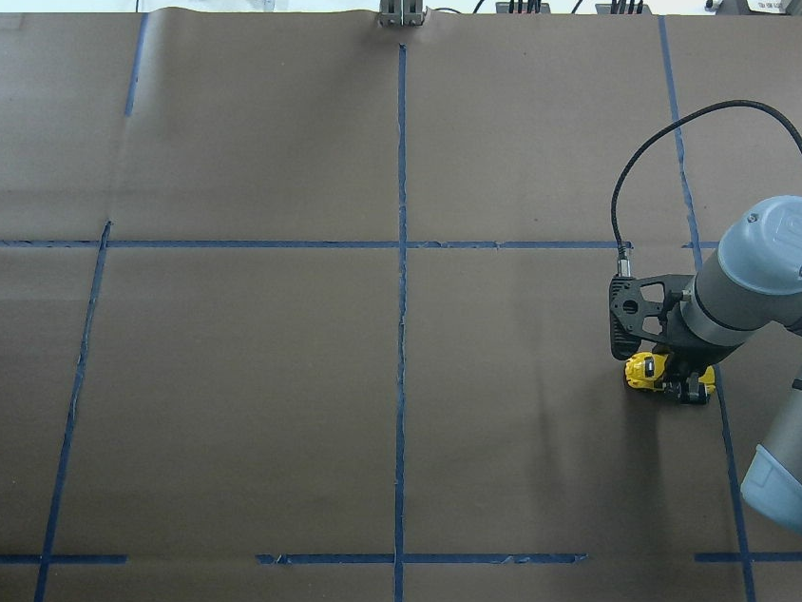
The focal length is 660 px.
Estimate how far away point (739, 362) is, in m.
0.844
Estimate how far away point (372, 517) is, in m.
0.770
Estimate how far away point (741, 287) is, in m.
0.527
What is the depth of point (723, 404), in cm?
82.3
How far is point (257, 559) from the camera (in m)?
0.757
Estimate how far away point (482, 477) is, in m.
0.791
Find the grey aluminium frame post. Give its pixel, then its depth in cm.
(401, 4), 99.1 cm
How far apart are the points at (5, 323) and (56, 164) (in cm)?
24.0
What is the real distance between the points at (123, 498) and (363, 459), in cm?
28.4
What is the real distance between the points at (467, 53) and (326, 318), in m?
0.478
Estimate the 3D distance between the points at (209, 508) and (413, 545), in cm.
24.1
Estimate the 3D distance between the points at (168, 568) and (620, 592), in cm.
51.1
